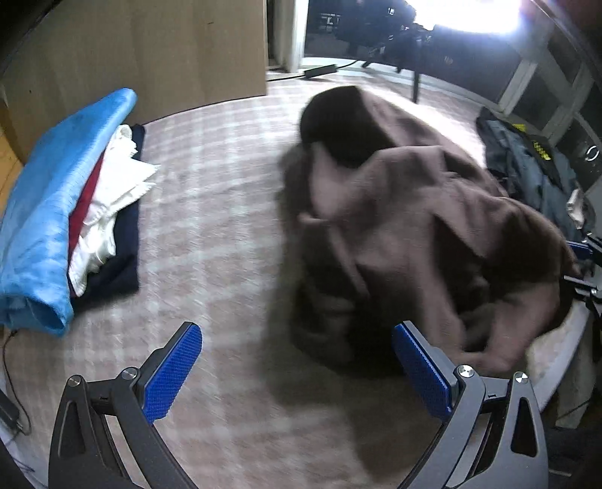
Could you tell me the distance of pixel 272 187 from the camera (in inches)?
9.04

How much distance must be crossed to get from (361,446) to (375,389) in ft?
0.166

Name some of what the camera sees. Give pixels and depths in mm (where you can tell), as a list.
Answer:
- wooden cabinet (150, 49)
- crumpled brown fleece garment (399, 226): 138 mm

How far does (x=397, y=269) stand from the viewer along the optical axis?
0.129 m

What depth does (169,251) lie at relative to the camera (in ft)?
0.625

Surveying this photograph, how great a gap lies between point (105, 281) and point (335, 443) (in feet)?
0.785

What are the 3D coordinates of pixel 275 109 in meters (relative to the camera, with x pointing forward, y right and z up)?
(0.297, -0.032, 0.215)

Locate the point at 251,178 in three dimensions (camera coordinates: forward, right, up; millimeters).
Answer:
(233, -48, 79)

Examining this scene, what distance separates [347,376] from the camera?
15.5 centimetres

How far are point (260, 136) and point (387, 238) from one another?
21.7 cm

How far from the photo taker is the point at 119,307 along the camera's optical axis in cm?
16.4

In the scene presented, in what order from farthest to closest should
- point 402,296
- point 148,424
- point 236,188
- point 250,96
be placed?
point 250,96
point 236,188
point 402,296
point 148,424

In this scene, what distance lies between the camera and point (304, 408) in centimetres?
14.3

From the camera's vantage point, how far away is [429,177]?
146 millimetres

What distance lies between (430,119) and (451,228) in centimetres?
32.0

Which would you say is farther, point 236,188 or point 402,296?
point 236,188

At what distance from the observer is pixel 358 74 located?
14.63 inches

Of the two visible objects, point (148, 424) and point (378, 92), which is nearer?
point (148, 424)
